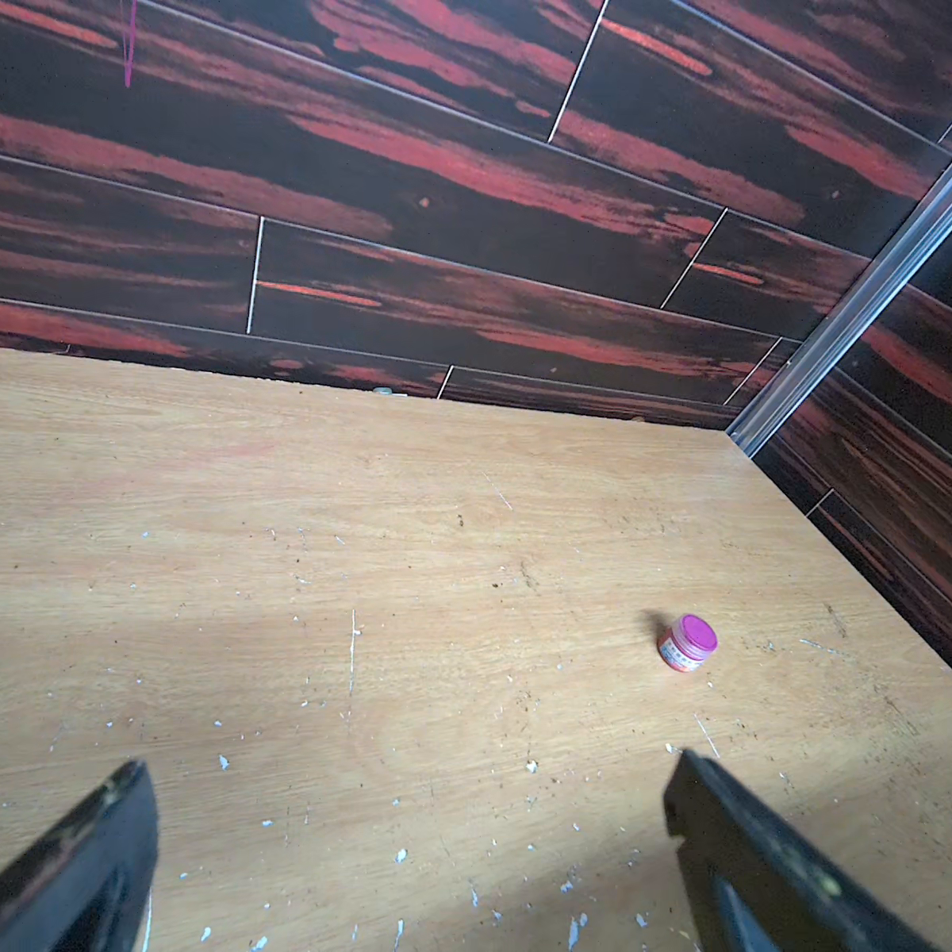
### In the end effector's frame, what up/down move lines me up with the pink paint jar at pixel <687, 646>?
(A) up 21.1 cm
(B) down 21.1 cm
(B)

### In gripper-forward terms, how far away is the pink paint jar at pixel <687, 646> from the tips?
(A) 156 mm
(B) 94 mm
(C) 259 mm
(C)

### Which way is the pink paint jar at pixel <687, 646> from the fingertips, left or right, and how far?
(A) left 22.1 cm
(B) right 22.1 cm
(B)

